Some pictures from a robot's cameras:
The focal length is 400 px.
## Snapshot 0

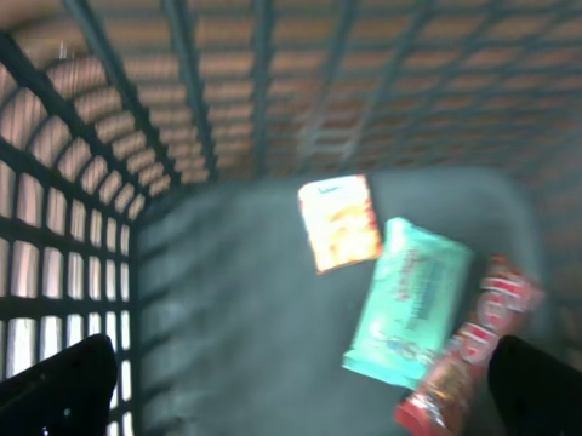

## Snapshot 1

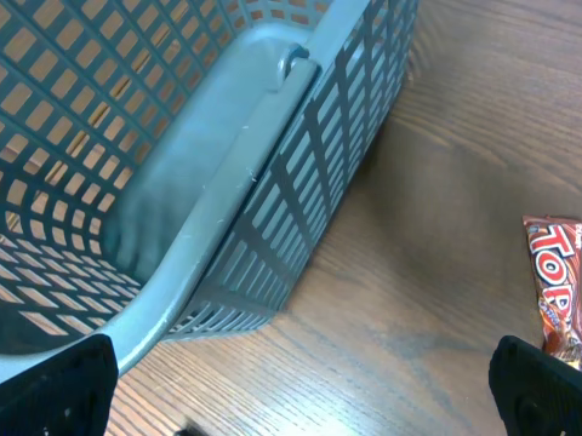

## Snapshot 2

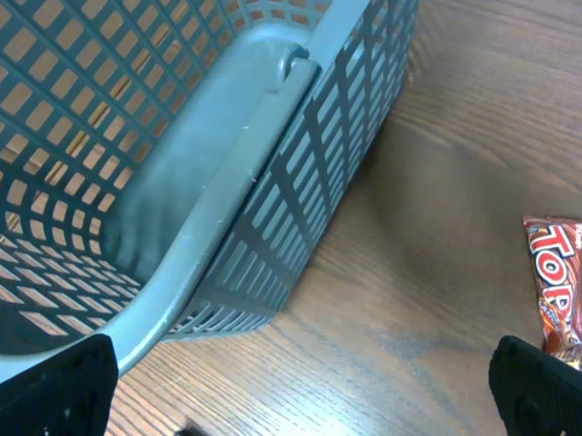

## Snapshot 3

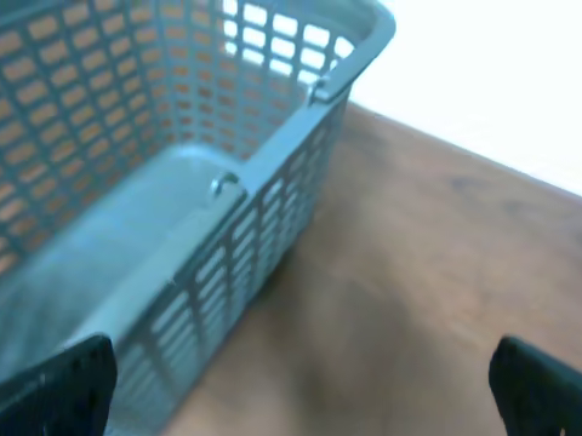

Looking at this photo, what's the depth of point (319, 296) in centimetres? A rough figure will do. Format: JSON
{"answer_cm": 46}
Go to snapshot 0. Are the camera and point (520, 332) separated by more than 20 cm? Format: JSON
{"answer": true}
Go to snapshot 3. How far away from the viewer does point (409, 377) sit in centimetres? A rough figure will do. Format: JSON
{"answer_cm": 41}
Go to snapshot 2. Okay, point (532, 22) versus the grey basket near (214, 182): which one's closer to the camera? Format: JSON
{"answer": "grey basket near (214, 182)"}
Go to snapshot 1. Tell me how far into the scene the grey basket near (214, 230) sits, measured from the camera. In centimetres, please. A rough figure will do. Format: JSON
{"answer_cm": 14}
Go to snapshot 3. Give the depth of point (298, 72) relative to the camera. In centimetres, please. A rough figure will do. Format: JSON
{"answer_cm": 41}
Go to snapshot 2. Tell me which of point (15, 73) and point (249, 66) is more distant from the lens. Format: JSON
{"answer": "point (249, 66)"}
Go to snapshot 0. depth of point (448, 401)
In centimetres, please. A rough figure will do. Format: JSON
{"answer_cm": 30}
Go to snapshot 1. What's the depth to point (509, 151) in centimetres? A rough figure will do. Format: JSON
{"answer_cm": 41}
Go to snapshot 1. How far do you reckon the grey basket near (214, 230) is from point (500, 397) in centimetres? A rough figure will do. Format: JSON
{"answer_cm": 10}
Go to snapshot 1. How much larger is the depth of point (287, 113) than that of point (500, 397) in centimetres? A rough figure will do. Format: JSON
{"answer_cm": 6}
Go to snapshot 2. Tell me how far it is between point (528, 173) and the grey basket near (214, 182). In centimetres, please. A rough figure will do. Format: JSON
{"answer_cm": 37}
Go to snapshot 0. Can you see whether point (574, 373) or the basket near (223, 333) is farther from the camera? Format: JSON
{"answer": "basket near (223, 333)"}
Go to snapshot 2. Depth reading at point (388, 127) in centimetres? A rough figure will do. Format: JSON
{"answer_cm": 45}
